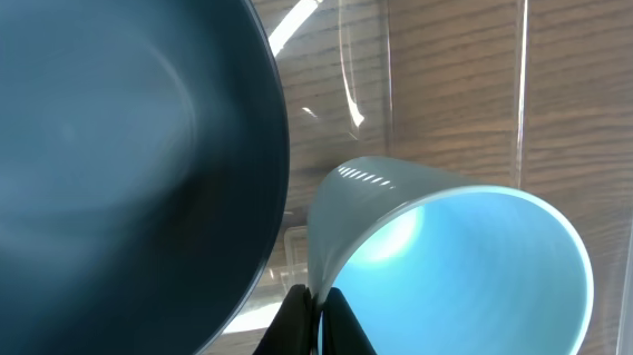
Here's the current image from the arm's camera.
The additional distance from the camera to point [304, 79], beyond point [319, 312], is 11.1 cm.
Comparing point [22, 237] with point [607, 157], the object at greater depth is point [607, 157].
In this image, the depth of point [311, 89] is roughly 19.5 cm.
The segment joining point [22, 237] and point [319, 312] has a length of 16.8 cm.
